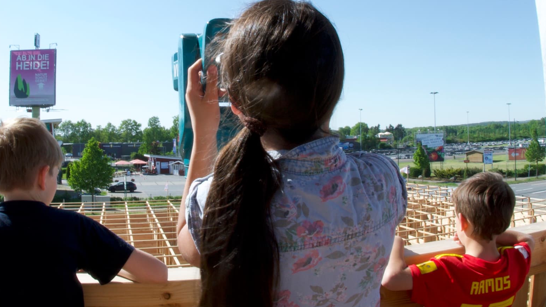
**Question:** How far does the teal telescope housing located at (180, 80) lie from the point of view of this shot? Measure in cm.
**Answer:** 139.0 cm

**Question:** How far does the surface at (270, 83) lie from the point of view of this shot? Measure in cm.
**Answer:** 94.6 cm

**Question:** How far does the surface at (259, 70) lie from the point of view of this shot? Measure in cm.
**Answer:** 94.9 cm

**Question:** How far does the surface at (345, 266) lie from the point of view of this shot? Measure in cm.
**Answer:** 96.9 cm

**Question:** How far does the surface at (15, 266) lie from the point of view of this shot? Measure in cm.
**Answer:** 132.1 cm

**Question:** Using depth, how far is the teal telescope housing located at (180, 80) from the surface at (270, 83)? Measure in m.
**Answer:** 0.476 m

